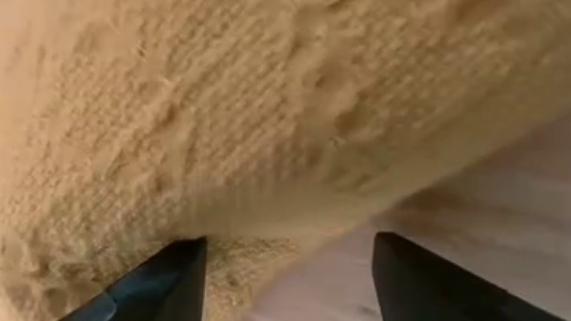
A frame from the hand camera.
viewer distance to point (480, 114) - 9.1 cm
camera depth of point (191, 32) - 9.3 cm
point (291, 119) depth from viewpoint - 9.2 cm
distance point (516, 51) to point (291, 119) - 4.1 cm
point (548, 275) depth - 10.4 cm
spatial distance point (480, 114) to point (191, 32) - 5.8 cm
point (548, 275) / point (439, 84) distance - 5.1 cm
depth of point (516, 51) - 8.4 cm
